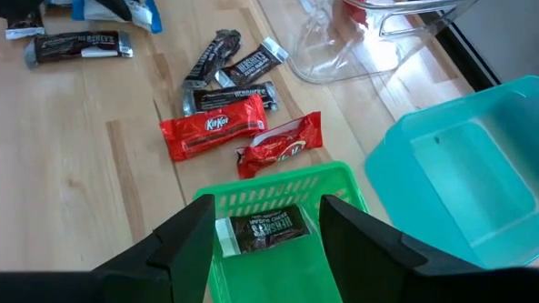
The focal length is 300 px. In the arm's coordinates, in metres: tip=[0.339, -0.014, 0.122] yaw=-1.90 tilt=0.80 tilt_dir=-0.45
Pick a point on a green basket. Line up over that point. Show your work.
Green basket: pixel (273, 288)
Spot straight below the gripper: (241, 255)
Gap right in the picture ≈ 0.026 m
Gap up in the picture ≈ -0.023 m
Picture right, in the arm's axes = (cos(yaw), sin(yaw)) = (cos(-1.90), sin(-1.90)) = (-0.323, -0.946)
Picture up, in the arm's axes = (-sin(yaw), cos(yaw)) = (0.946, -0.323)
Move = gap right * picture right + gap up * picture up = 0.026 * (-0.323, -0.946) + (-0.023) * (0.946, -0.323) = (-0.030, -0.017) m
New position = tip + move = (0.339, -0.014) + (-0.030, -0.017) = (0.309, -0.031) m
Length of the move = sqrt((-0.030)^2 + (-0.017)^2) = 0.034 m
Already lined up (within 0.02 m)? 0.034 >= 0.02, so no
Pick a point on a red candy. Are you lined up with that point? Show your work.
Red candy: pixel (295, 136)
Spot straight below the gripper: (241, 255)
Gap right in the picture ≈ 0.044 m
Gap up in the picture ≈ 0.096 m
Picture right, in the arm's axes = (cos(yaw), sin(yaw)) = (cos(-1.90), sin(-1.90)) = (-0.323, -0.946)
Picture up, in the arm's axes = (-sin(yaw), cos(yaw)) = (0.946, -0.323)
Move = gap right * picture right + gap up * picture up = 0.044 * (-0.323, -0.946) + 0.096 * (0.946, -0.323) = (0.077, -0.073) m
New position = tip + move = (0.339, -0.014) + (0.077, -0.073) = (0.416, -0.087) m
Length of the move = sqrt(0.077^2 + (-0.073)^2) = 0.106 m
Lined up (within 0.02 m)? 0.106 >= 0.02, so no
